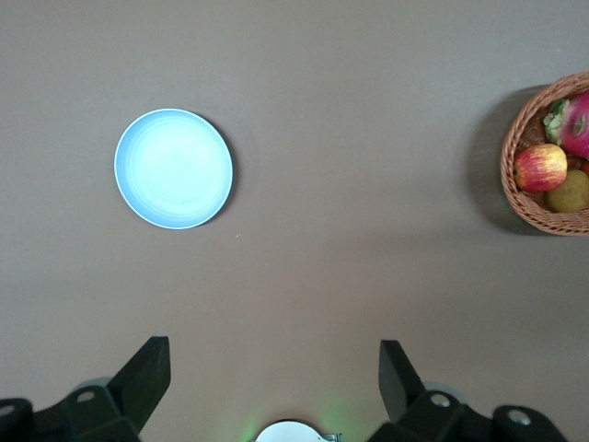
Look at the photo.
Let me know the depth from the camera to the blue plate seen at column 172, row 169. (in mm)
Roughly 609mm.
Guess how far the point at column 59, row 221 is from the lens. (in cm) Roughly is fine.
64cm or so.
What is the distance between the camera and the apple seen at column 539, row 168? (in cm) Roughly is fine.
About 52cm from the camera.
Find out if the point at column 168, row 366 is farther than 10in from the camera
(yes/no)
no
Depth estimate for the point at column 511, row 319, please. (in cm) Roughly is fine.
The point at column 511, row 319 sits about 65cm away.
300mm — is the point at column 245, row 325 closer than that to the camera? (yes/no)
no
